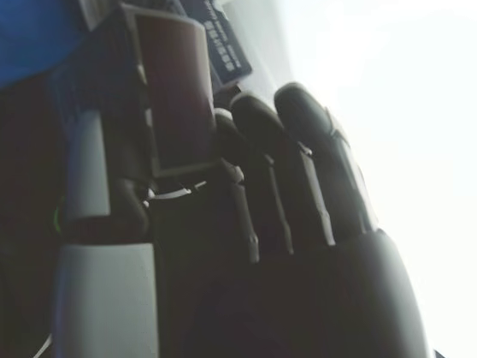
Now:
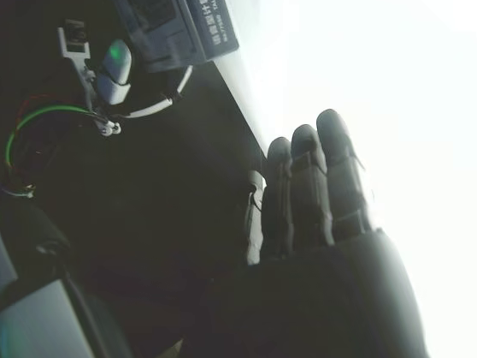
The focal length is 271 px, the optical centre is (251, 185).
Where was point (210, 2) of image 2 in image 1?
[220, 36]
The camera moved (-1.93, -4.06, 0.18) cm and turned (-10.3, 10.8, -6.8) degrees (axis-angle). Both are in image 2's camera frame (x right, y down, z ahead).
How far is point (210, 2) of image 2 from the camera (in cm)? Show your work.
Same point in image 1: (220, 36)
Lens distortion: small
With the camera's turn undone = (220, 36) rotated by (10.3, -10.8, 6.8) degrees = (183, -49)
Disparity in y = -49 − 2 = -51 px
Pixels from centre = -49 − 185 = -234 px
Depth = (focal length × move down − pixels from centre × move ahead) ÷ disparity = (271 × (-4.06) − (-234) × 0.18) ÷ (-51) = (-1100.26 − (-42.12)) ÷ (-51) = -1058.14 ÷ (-51) = 20.7 cm
